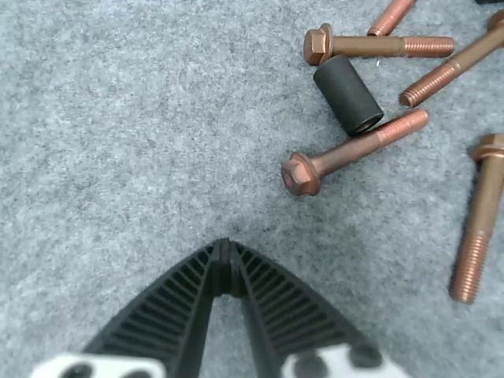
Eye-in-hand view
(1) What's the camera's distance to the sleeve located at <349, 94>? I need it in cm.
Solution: It's about 15.9 cm away.
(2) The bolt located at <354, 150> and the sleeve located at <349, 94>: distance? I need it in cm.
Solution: I get 2.5 cm.
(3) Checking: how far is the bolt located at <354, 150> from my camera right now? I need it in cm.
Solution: Around 15.7 cm.
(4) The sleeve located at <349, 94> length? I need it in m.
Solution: Somewhere around 0.036 m.
